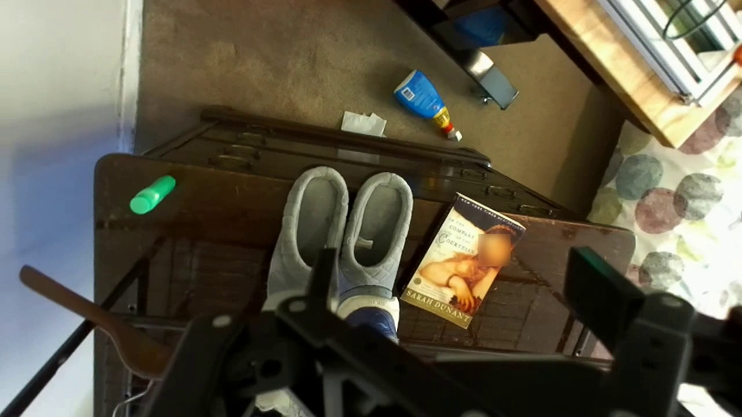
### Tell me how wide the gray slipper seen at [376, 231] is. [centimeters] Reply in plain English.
It's about 9.0 cm across.

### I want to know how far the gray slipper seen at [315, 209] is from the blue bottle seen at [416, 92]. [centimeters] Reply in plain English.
Roughly 82.3 cm in a straight line.

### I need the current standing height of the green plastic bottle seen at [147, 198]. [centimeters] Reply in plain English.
It stands 9.1 cm high.

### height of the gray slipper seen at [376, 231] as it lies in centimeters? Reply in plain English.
I'd say 9.1 cm.

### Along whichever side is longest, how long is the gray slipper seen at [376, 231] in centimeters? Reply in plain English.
Estimated 18.5 cm.

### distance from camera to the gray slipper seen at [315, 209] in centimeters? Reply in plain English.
Close to 63.5 cm.

